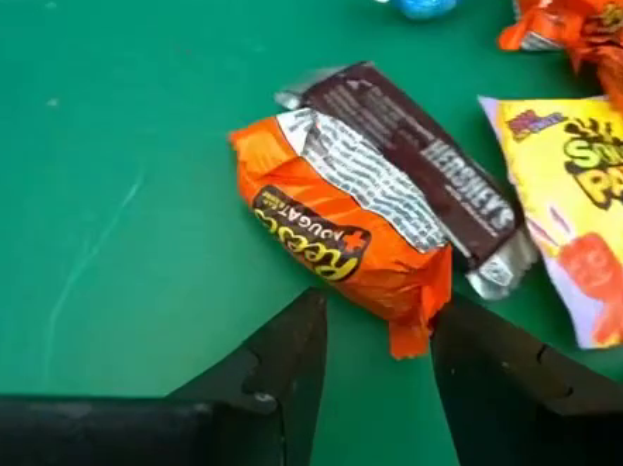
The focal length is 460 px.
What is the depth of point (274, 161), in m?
0.111
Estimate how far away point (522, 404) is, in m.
0.062
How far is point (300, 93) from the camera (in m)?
0.138
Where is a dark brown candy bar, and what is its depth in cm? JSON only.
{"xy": [351, 92], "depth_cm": 13.6}
